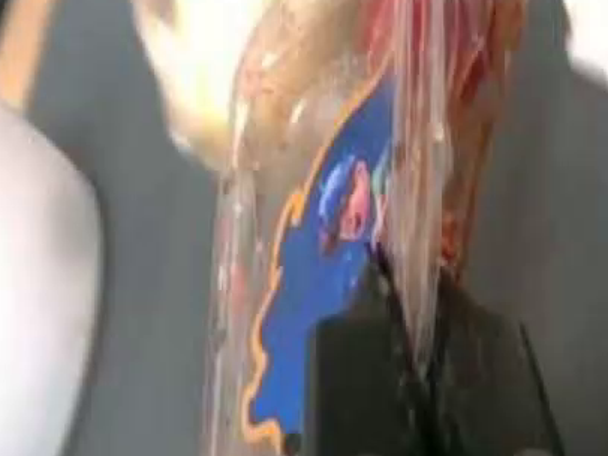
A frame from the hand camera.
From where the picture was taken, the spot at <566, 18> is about 214 millimetres away.
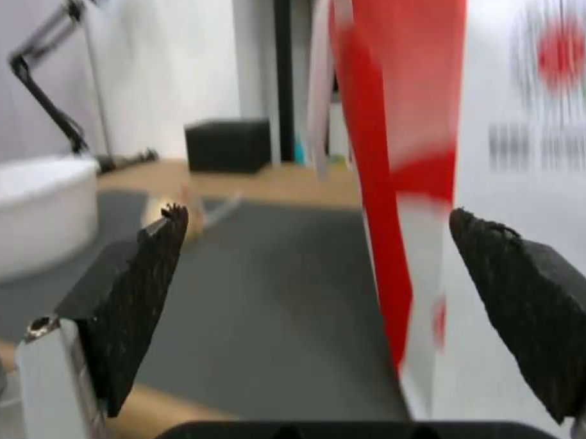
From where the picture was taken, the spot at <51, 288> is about 418 millimetres away.
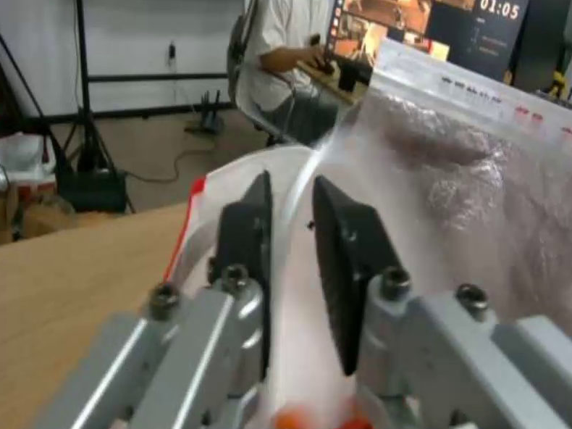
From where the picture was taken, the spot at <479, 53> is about 1263 millimetres away.
